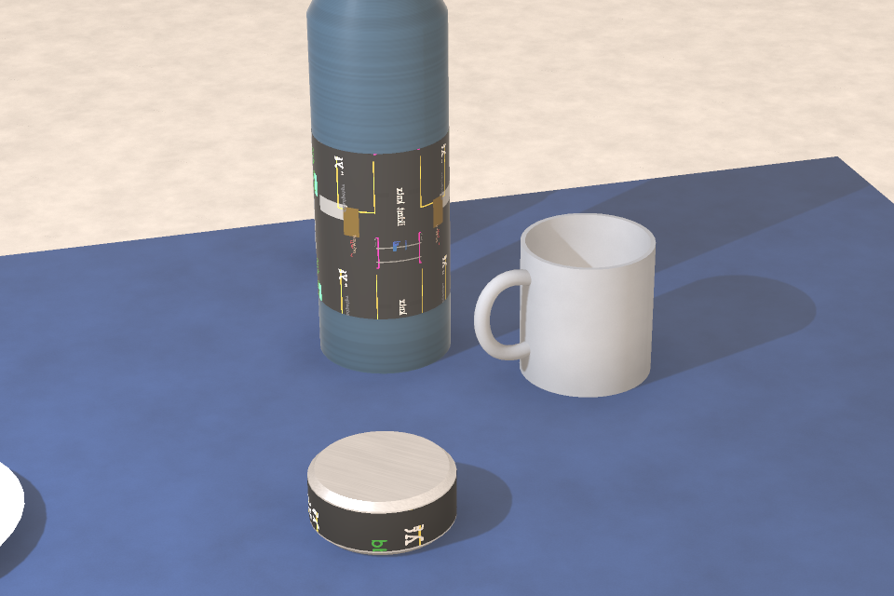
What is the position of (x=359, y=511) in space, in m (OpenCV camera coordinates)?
(-0.048, 0.118, 1.084)

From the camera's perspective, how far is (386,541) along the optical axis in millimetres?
1091

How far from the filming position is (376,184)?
1228 mm

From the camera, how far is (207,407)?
1.250 metres

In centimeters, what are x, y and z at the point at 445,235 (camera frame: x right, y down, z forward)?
(-0.1, -4.1, 127.4)

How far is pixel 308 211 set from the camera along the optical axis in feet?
10.185

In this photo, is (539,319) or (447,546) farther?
(539,319)

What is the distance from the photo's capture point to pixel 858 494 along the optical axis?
1152 millimetres

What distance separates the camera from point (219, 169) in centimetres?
326.0

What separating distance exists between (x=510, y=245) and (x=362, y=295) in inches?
8.93

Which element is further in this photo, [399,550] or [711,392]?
[711,392]

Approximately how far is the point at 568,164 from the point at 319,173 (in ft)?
6.709

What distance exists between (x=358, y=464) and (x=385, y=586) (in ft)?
0.262

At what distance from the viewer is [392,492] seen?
43.03 inches

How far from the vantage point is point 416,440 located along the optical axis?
1143 mm

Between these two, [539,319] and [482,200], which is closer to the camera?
[539,319]

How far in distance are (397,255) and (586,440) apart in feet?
0.553
